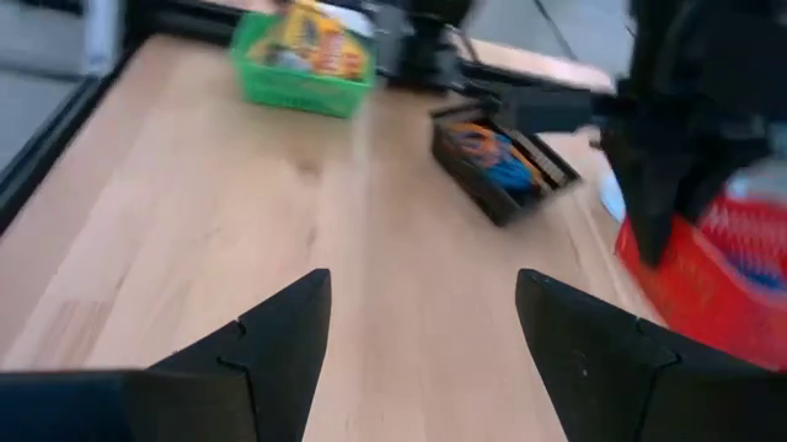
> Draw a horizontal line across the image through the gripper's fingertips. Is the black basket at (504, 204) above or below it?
In the image, the black basket at (504, 204) is above the gripper's fingertips.
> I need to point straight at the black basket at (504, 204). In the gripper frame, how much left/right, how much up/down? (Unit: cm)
Shift 10.4 cm right and 7.4 cm down.
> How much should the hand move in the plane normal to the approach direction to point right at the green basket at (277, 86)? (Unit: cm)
Shift 14.0 cm left and 3.8 cm up.
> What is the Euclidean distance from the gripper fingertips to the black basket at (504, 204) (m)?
It's 0.320 m.
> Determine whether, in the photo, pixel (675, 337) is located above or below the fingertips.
In the photo, pixel (675, 337) is below the fingertips.
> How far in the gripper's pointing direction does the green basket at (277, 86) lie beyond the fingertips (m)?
0.376 m from the fingertips.
